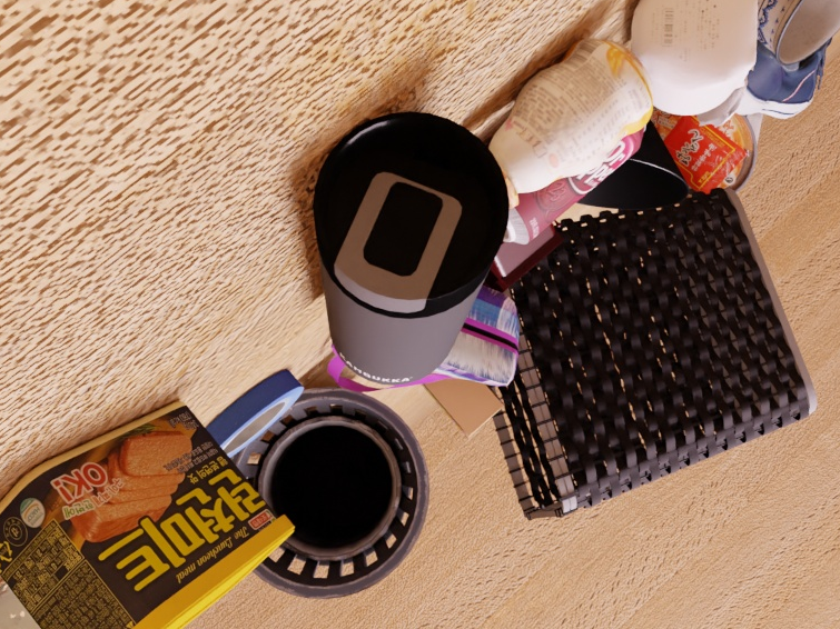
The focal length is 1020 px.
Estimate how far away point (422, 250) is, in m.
0.496
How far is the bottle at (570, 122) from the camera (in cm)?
57.8
